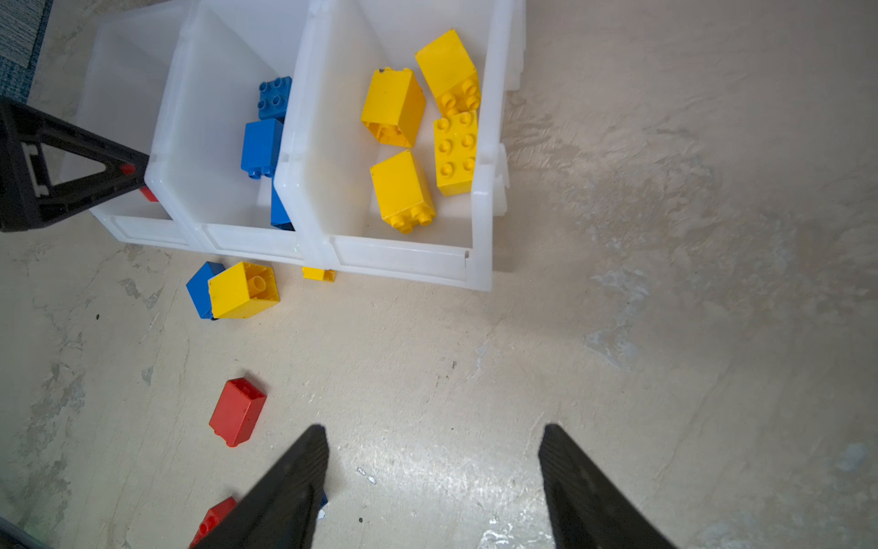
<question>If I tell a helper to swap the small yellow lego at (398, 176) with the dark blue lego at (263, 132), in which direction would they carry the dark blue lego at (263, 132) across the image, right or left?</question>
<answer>right</answer>
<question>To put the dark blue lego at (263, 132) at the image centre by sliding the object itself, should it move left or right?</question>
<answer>right</answer>
